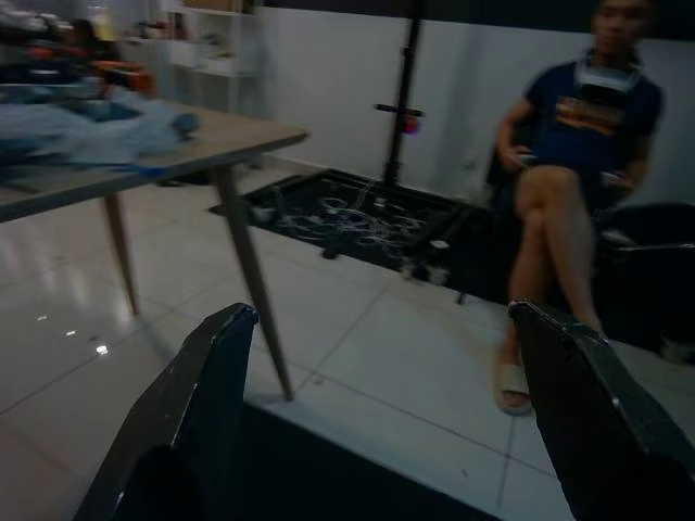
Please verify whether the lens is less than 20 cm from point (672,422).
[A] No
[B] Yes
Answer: [B]
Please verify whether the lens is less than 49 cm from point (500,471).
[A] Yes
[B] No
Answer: [B]
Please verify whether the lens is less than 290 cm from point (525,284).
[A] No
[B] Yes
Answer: [B]
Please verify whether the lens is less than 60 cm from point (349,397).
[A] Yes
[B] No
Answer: [B]
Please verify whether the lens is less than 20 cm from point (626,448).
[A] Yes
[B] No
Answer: [A]
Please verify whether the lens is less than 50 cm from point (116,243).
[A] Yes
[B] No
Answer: [B]
